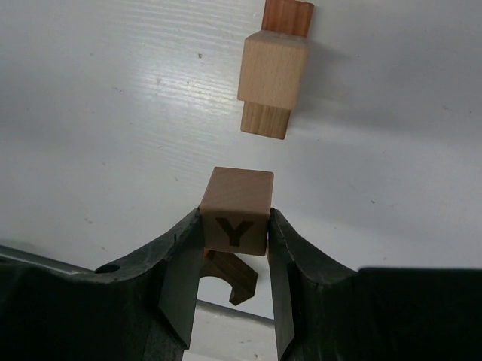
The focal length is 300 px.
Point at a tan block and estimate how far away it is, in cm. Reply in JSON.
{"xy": [235, 206], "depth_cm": 12.9}
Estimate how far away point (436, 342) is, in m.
0.029
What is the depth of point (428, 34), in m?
0.187
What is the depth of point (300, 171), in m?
0.251
